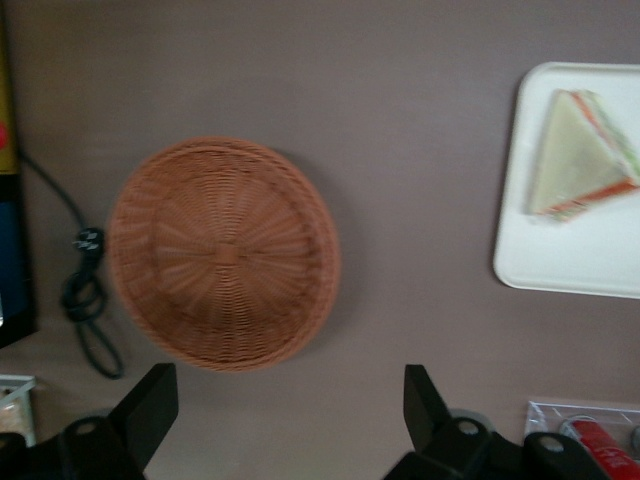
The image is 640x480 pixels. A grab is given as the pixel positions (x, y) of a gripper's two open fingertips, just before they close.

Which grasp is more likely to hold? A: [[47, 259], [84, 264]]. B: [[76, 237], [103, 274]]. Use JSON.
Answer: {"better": "B", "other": "finger_hits_object"}

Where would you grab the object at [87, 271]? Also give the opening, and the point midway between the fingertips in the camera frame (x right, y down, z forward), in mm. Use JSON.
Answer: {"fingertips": [[65, 271], [102, 279]], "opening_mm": 57, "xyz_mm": [-342, 43, 552]}

